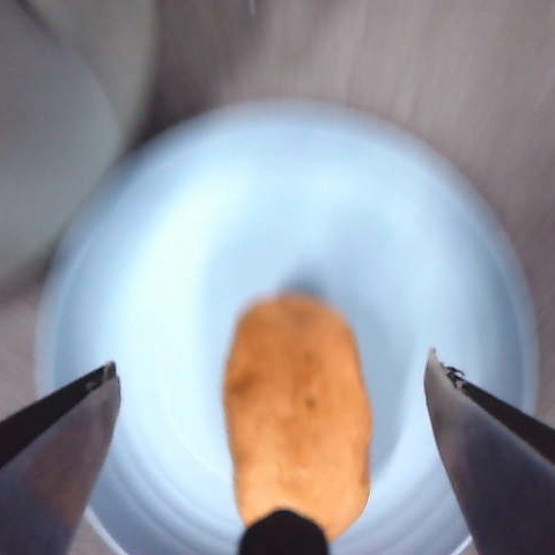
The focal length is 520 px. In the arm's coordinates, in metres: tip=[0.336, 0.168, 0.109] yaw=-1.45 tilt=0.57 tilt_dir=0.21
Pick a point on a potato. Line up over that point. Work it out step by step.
Potato: at (297, 417)
Spot straight below the gripper: (281, 377)
Gap right in the image ≈ 0.006 m
Gap up in the image ≈ -0.013 m
Image right, in the arm's axes = (cos(yaw), sin(yaw)) = (cos(-1.45), sin(-1.45)) = (0.121, -0.993)
Image up, in the arm's axes = (-sin(yaw), cos(yaw)) = (0.993, 0.121)
Move = gap right × image right + gap up × image up = 0.006 × (0.121, -0.993) + (-0.013) × (0.993, 0.121) = (-0.012, -0.008) m
Target = tip + move = (0.336, 0.168) + (-0.012, -0.008) = (0.324, 0.160) m
Distance to move = √((-0.012)² + (-0.008)²) = 0.014 m
Lined up already (within 0.02 m)? 0.014 < 0.02, so yes
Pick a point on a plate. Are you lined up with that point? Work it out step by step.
Plate: at (186, 290)
Spot straight below the gripper: (281, 377)
Gap right in the image ≈ -0.045 m
Gap up in the image ≈ 0.040 m
Image right, in the arm's axes = (cos(yaw), sin(yaw)) = (cos(-1.45), sin(-1.45)) = (0.121, -0.993)
Image up, in the arm's axes = (-sin(yaw), cos(yaw)) = (0.993, 0.121)
Move = gap right × image right + gap up × image up = -0.045 × (0.121, -0.993) + 0.040 × (0.993, 0.121) = (0.034, 0.050) m
Target = tip + move = (0.336, 0.168) + (0.034, 0.050) = (0.370, 0.218) m
Distance to move = √(0.034² + 0.050²) = 0.060 m
Lined up (within 0.02 m)? 0.060 ≥ 0.02, so no
